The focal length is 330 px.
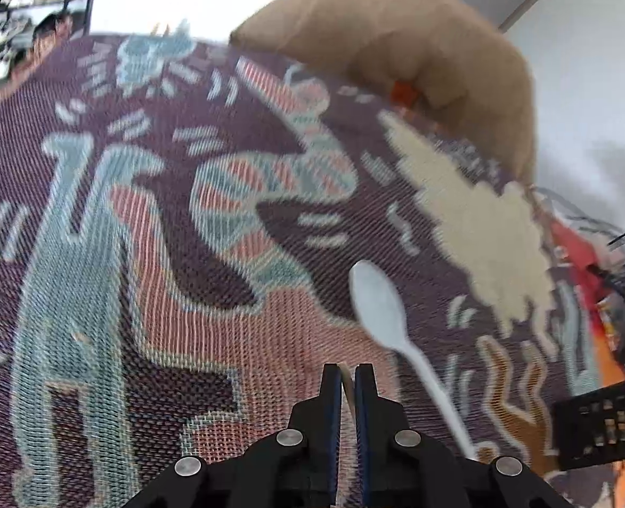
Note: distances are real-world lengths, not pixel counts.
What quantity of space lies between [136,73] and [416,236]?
281 millimetres

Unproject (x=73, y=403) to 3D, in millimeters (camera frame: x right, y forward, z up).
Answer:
(-111, 108, -62)

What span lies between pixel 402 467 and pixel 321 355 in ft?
0.356

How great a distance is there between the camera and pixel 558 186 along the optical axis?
0.855m

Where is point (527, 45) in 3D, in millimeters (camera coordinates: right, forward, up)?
(909, 1012, 978)

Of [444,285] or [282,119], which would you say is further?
[282,119]

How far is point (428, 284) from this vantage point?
23.2cm

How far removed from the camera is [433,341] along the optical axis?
8.15 inches

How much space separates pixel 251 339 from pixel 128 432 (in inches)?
3.09

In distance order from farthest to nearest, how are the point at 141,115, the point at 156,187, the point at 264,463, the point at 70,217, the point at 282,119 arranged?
the point at 282,119, the point at 141,115, the point at 156,187, the point at 70,217, the point at 264,463

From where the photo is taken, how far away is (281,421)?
5.67 inches

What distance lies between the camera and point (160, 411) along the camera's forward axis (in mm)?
125

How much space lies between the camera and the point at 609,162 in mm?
669

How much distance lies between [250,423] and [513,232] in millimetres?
354

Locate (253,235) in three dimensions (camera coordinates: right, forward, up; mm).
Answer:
(-35, 191, 11)

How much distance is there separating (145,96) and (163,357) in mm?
200

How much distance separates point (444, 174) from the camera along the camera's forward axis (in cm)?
32.7

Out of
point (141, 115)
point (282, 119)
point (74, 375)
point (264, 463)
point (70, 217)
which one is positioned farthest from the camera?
point (282, 119)

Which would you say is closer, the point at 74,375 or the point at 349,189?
the point at 74,375

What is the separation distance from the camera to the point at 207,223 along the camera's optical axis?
0.183 metres

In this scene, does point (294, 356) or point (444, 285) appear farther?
point (444, 285)

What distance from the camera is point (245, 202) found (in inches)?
7.90

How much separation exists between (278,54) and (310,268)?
38.7 centimetres
